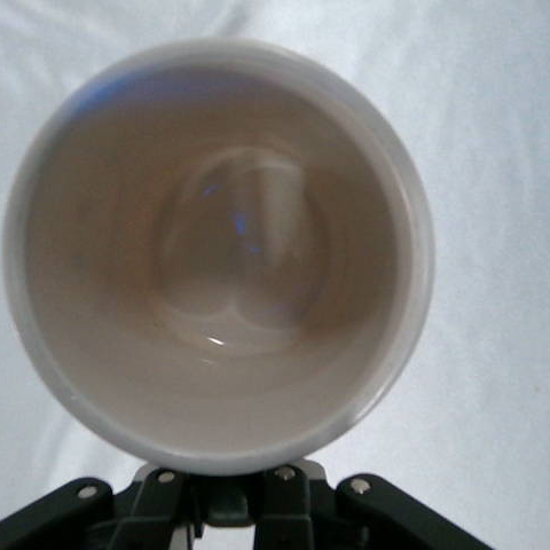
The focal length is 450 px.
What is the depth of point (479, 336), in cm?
27.3
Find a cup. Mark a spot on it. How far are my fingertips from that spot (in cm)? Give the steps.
Where the fingertips would meet: at (237, 438), depth ≈ 16.4 cm
Cup: at (219, 243), depth ≈ 17.1 cm
Ahead = object depth - fingertip depth = 17.1 - 16.4 = 0.7 cm
Right of the fingertips ≈ -0.7 cm
Down from the fingertips ≈ -7.3 cm
Total distance = sqrt(ahead^2 + right^2 + down^2) = sqrt(0.7^2 + (-0.7)^2 + (-7.3)^2) = 7.4 cm
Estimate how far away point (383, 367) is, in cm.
17.6
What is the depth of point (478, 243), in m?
0.273
